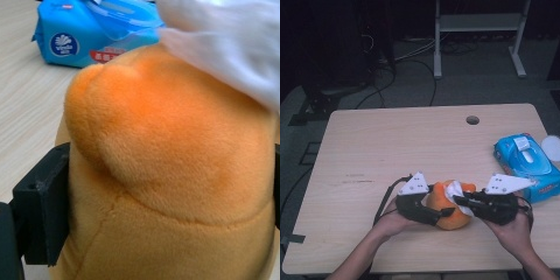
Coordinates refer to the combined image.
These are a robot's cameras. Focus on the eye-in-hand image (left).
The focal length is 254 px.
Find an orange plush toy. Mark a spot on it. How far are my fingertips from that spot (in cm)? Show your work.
Where the fingertips would meet: pixel (168, 157), depth: about 11.4 cm
Orange plush toy: pixel (168, 169), depth: about 6.3 cm
Ahead = object depth - fingertip depth = 6.3 - 11.4 = -5.1 cm
Right of the fingertips: about -0.4 cm
Down from the fingertips: about 0.0 cm
Straight-line distance = sqrt(ahead^2 + right^2 + down^2) = sqrt((-5.1)^2 + (-0.4)^2 + 0.0^2) = 5.1 cm
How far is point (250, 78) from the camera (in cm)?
6.8
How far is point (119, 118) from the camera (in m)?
0.062
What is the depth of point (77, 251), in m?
0.075
